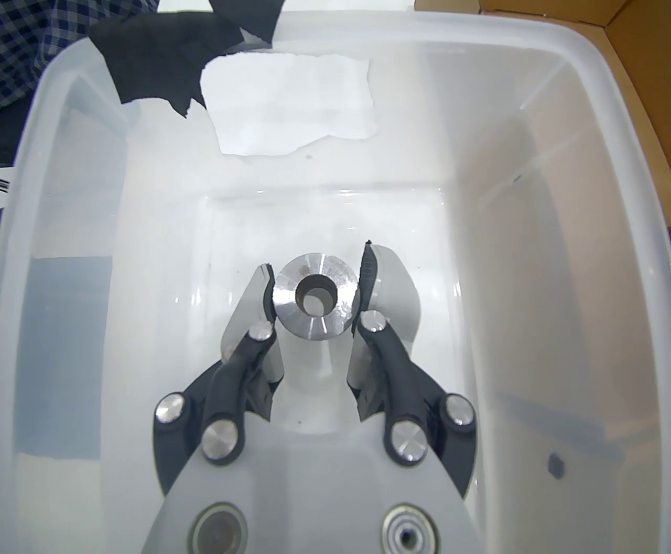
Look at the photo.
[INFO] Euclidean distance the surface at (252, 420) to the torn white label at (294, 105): 11.7 centimetres
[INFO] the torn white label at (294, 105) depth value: 10.6 centimetres
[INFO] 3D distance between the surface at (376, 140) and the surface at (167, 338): 16.9 centimetres
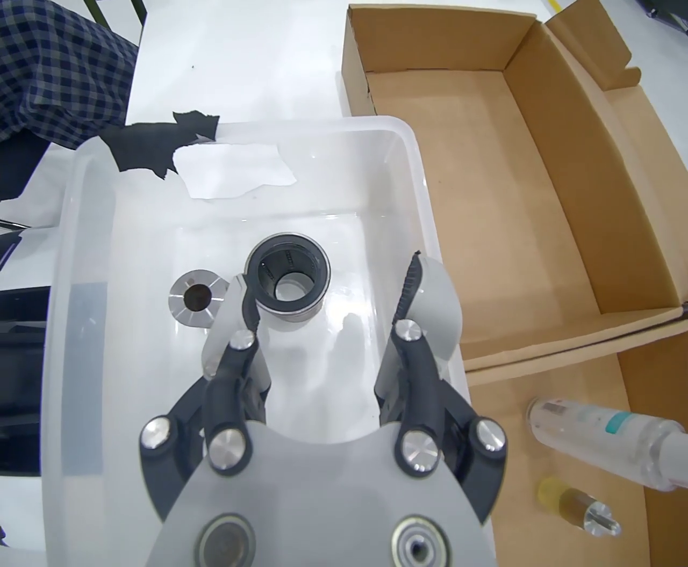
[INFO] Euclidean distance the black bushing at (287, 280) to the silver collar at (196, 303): 7.0 centimetres
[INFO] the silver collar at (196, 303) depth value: 17.2 centimetres
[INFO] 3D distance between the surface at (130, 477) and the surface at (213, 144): 24.7 centimetres
